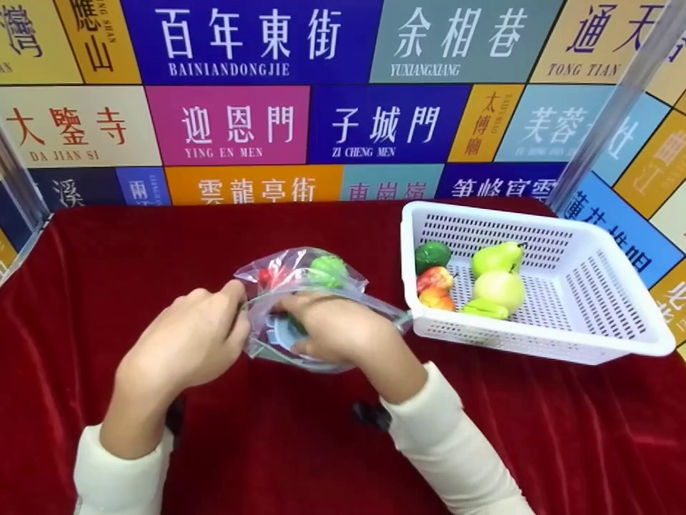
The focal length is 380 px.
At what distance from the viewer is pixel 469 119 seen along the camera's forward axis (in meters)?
0.802

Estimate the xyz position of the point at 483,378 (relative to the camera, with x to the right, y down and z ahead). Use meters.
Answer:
(0.201, 0.176, 0.582)

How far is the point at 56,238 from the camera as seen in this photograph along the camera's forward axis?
66.5cm

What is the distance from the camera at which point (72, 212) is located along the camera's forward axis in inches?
28.79

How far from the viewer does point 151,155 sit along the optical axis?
0.727m

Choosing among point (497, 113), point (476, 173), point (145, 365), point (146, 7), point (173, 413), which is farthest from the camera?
point (476, 173)

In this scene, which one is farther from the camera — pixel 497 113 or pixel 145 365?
pixel 497 113

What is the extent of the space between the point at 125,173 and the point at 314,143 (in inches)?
15.83

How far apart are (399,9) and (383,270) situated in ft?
1.407

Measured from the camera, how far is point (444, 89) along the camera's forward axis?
75.3 centimetres

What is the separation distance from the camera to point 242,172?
0.792m

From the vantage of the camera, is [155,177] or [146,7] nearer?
[146,7]

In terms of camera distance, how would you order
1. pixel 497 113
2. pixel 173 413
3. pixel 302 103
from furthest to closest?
pixel 497 113
pixel 302 103
pixel 173 413

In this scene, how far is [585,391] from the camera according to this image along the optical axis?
58.9cm

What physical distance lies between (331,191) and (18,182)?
0.649 meters

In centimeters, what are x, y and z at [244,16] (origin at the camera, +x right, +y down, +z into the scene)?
(-15.8, -38.3, 59.1)

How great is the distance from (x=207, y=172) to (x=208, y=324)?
55.3 cm

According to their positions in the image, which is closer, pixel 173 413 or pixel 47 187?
pixel 173 413

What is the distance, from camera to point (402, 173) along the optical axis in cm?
86.4

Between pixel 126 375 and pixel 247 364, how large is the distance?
281mm

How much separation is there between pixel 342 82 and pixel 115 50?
395mm

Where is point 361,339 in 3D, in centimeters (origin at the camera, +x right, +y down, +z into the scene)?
(1.7, 8.0, 37.1)

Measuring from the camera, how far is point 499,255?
2.227ft
